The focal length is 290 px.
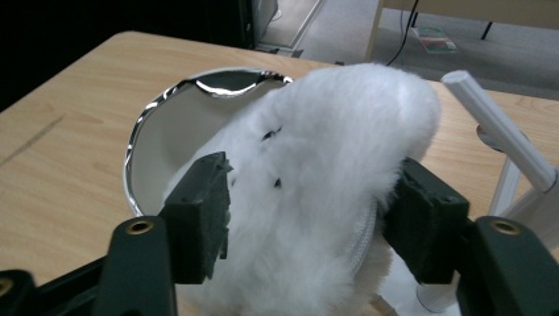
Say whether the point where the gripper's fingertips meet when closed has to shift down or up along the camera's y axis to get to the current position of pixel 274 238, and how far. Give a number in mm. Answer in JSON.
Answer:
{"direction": "down", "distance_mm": 22}

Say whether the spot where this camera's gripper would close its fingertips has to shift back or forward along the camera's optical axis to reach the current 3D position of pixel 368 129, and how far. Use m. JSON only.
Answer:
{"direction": "back", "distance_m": 0.024}

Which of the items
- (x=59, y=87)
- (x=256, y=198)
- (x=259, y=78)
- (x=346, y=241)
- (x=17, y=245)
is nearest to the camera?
(x=346, y=241)

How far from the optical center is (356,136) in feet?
0.296

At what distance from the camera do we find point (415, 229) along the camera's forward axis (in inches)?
2.95

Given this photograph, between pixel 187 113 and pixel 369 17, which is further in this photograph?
pixel 369 17

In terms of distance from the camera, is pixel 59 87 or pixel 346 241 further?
pixel 59 87

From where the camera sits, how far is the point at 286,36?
172.0 cm

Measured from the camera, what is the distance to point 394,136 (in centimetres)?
8.5

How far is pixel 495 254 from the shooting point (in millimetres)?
56

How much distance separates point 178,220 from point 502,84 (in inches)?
70.07

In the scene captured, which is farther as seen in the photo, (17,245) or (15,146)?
(15,146)

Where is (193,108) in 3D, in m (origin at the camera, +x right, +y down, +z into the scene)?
(-0.055, -0.031, 0.183)

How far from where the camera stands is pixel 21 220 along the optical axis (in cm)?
24.2

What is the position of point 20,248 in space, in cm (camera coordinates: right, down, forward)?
(-20.5, 7.2, 22.6)

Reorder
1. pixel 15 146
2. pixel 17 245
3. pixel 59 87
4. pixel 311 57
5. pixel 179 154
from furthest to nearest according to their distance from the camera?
pixel 311 57, pixel 59 87, pixel 15 146, pixel 17 245, pixel 179 154

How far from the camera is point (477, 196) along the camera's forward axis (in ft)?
0.828

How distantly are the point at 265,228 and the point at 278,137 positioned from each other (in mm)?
45

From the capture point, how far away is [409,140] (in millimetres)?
85

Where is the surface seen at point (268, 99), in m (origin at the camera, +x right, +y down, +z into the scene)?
(-0.006, -0.031, 0.155)

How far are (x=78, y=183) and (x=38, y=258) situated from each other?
0.071 meters

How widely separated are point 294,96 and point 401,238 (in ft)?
0.250

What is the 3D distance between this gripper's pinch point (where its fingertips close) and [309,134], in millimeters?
16

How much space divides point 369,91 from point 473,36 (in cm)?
210.3

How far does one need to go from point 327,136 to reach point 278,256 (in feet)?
0.143

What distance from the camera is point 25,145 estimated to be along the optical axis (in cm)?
30.0

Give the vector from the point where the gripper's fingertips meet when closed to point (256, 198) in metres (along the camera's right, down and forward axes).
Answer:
(-0.018, 0.010, 0.007)
